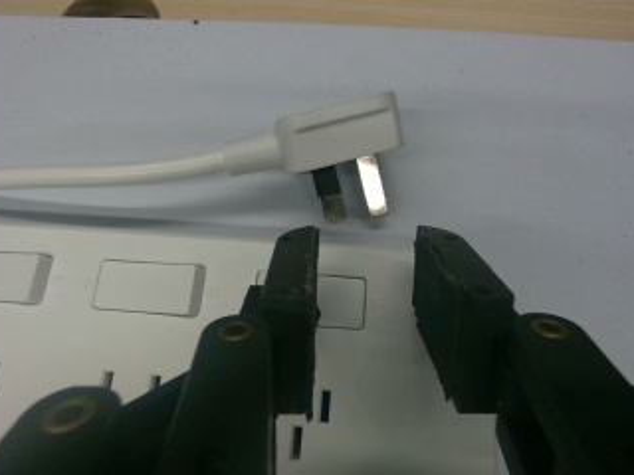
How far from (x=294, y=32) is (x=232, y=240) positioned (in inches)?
3.80

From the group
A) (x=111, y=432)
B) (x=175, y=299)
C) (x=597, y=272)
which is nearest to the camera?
(x=111, y=432)

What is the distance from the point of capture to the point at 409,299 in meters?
0.113

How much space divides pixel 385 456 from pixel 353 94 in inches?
4.77

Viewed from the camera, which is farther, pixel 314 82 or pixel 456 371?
pixel 314 82

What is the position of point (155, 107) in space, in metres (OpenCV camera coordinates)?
(-0.061, -0.049, 0.164)

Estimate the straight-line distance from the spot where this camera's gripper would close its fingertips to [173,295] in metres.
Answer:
0.051

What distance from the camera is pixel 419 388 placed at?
4.21 inches

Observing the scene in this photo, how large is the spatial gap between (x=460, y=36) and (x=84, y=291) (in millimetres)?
158

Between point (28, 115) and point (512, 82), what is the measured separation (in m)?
0.184

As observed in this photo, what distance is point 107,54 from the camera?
0.172 m

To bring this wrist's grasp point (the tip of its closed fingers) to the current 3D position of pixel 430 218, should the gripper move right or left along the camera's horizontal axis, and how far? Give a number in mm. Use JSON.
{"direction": "right", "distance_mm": 27}

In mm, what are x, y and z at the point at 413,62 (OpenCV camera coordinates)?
(37, -67, 163)

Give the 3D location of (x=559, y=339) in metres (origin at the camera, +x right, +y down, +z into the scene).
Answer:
(0.038, 0.016, 0.066)

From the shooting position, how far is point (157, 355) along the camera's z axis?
11.3cm

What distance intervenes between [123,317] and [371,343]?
66mm

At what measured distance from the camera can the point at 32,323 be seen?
0.384 feet

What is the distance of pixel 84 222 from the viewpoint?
0.151 meters

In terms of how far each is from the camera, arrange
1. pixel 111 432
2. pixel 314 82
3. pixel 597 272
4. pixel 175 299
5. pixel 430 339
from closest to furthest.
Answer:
pixel 111 432 < pixel 430 339 < pixel 175 299 < pixel 597 272 < pixel 314 82

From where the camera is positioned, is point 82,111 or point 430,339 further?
point 82,111

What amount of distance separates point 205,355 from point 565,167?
14.0 cm

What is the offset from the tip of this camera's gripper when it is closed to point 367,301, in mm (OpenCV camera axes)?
(2, 11, 1)

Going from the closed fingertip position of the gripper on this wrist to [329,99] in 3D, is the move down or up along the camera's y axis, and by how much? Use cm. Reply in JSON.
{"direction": "up", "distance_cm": 5.8}

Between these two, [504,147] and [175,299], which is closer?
[175,299]

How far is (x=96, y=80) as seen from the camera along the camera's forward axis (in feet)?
0.554

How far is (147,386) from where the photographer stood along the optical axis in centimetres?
11.1

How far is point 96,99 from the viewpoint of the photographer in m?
0.166
